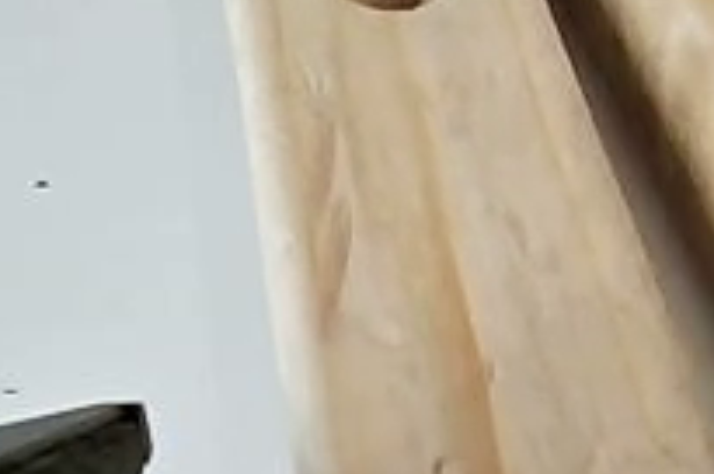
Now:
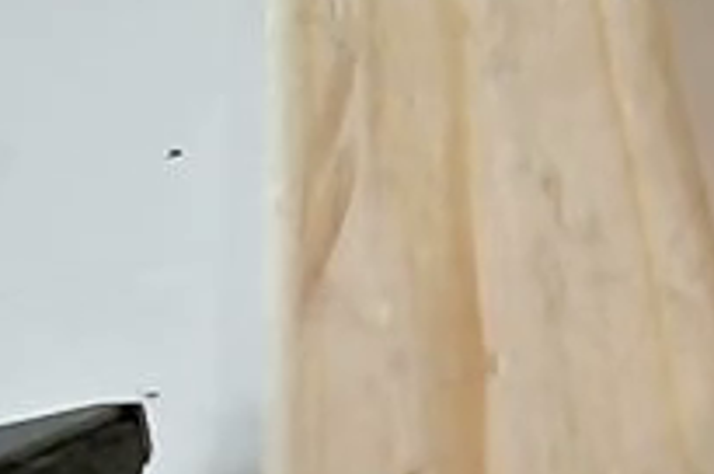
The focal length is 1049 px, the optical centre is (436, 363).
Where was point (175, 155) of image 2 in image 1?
[42, 185]
